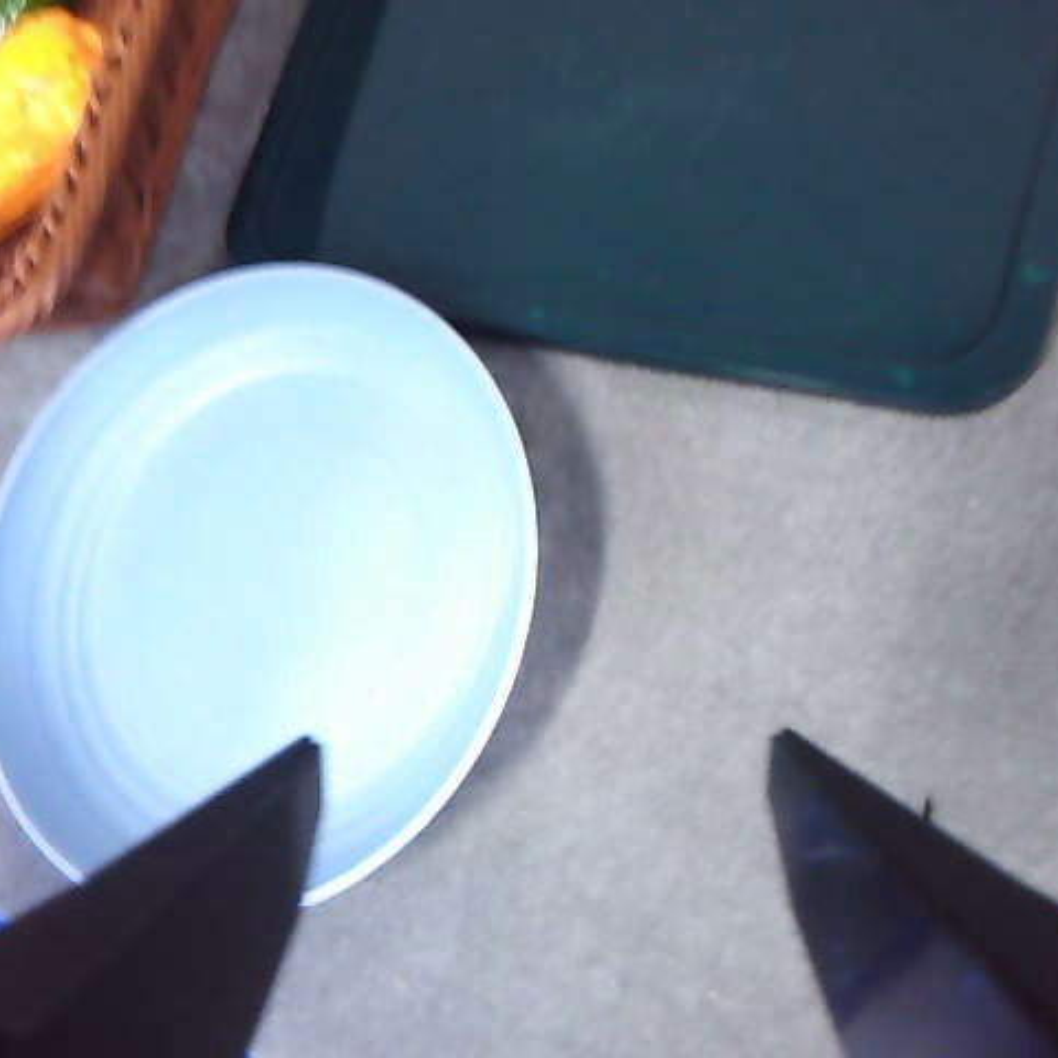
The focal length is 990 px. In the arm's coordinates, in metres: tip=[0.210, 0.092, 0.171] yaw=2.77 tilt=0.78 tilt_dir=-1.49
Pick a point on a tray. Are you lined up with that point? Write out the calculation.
Tray: pixel (706, 179)
Spot straight below the gripper: (771, 809)
Offset right in the image ≈ -0.006 m
Offset up in the image ≈ 0.181 m
Image right, in the arm's axes = (cos(yaw), sin(yaw)) = (cos(2.77), sin(2.77)) = (-0.932, 0.363)
Image up, in the arm's axes = (-sin(yaw), cos(yaw)) = (-0.363, -0.932)
Move = offset right × image right + offset up × image up = -0.006 × (-0.932, 0.363) + 0.181 × (-0.363, -0.932) = (-0.060, -0.171) m
Target = tip + move = (0.210, 0.092) + (-0.060, -0.171) = (0.150, -0.079) m
Length of the move = √((-0.060)² + (-0.171)²) = 0.181 m
Lined up (within 0.02 m)? 0.181 ≥ 0.02, so no
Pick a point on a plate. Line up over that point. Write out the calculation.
Plate: pixel (252, 563)
Spot straight below the gripper: (771, 809)
Offset right in the image ≈ -0.161 m
Offset up in the image ≈ 0.078 m
Image right, in the arm's axes = (cos(yaw), sin(yaw)) = (cos(2.77), sin(2.77)) = (-0.932, 0.363)
Image up, in the arm's axes = (-sin(yaw), cos(yaw)) = (-0.363, -0.932)
Move = offset right × image right + offset up × image up = -0.161 × (-0.932, 0.363) + 0.078 × (-0.363, -0.932) = (0.122, -0.131) m
Target = tip + move = (0.210, 0.092) + (0.122, -0.131) = (0.332, -0.039) m
Length of the move = √(0.122² + (-0.131)²) = 0.179 m
Lined up already (within 0.02 m)? 0.179 ≥ 0.02, so no
